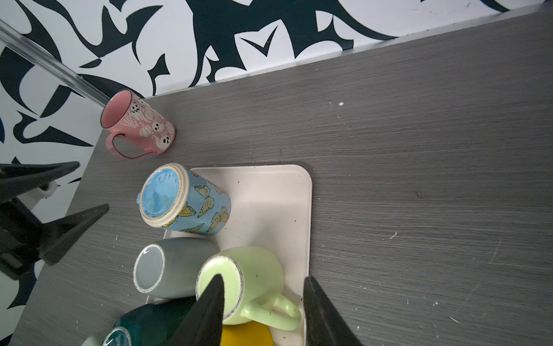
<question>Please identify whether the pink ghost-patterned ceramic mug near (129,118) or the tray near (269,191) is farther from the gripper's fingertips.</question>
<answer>pink ghost-patterned ceramic mug</answer>
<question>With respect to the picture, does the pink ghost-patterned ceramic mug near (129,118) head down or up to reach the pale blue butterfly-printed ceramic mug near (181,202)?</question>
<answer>down</answer>
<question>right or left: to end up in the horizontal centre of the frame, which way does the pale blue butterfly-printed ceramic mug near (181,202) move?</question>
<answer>right</answer>
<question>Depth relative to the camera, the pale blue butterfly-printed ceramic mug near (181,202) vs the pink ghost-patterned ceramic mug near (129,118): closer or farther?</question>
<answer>closer</answer>
